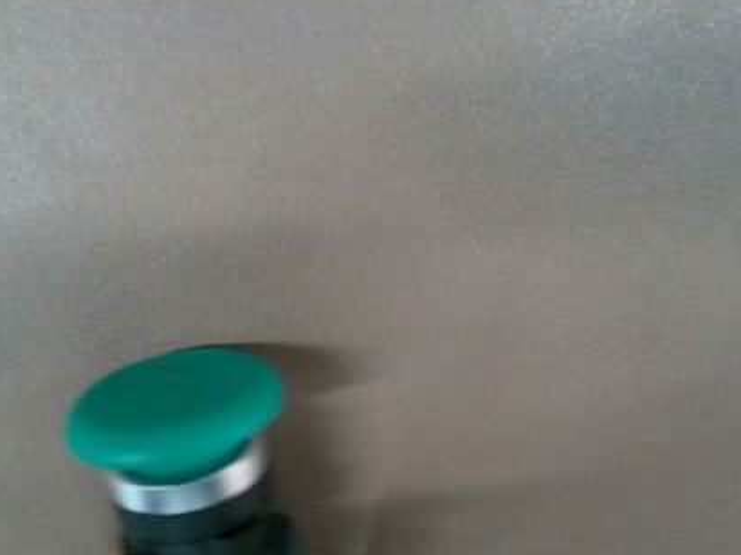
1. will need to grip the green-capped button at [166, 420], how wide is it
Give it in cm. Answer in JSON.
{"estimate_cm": 3.7}
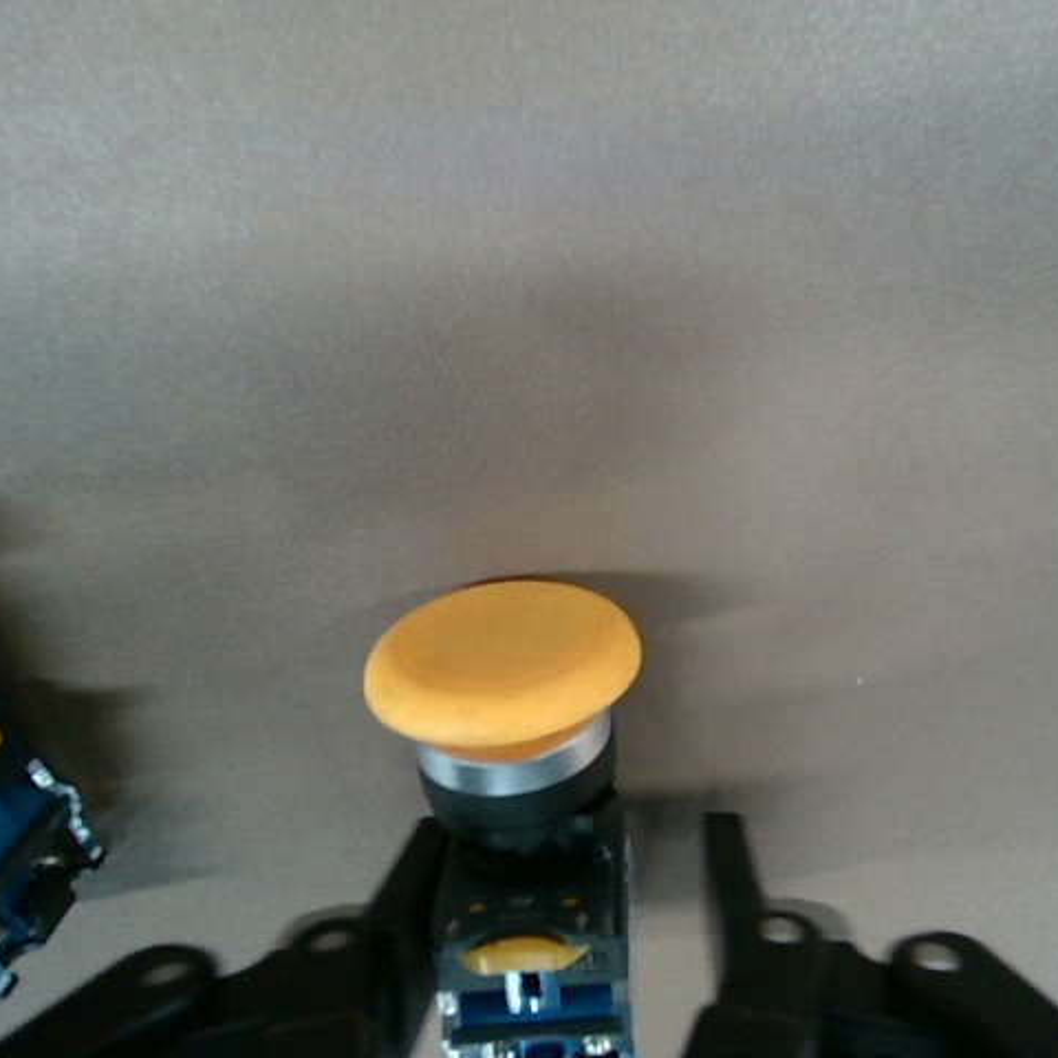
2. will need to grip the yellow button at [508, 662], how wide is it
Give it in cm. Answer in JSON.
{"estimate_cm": 3.8}
